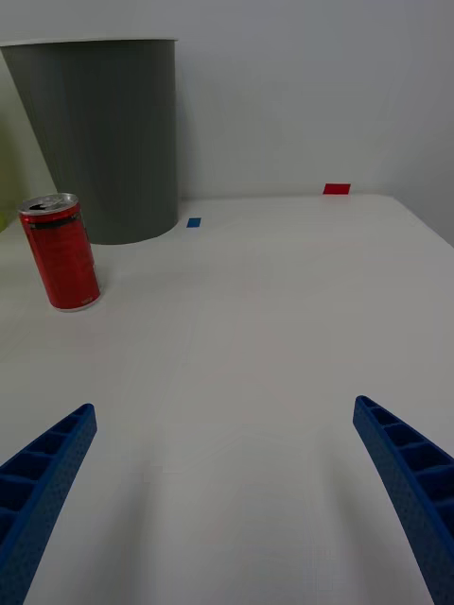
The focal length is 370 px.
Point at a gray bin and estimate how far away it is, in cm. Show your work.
Location: (109, 127)
Endpoints: (88, 41), (91, 241)
Span in pixels = √((91 − 88)² + (241 − 41)²) = 200 px
Physical span ≈ 23.0 cm
Distance from the camera = focal length × physical span ÷ span in pixels = 370 × 23.0 ÷ 200 = 42.5 cm
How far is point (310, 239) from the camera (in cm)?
49.4
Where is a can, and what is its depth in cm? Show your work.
Location: (57, 236)
Endpoints: (46, 196), (75, 310)
Span in pixels = √((75 − 46)² + (310 − 196)²) = 118 px
Physical span ≈ 11.2 cm
Distance from the camera = focal length × physical span ÷ span in pixels = 370 × 11.2 ÷ 118 = 35.1 cm
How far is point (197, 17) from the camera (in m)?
0.503
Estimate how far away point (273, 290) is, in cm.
39.1
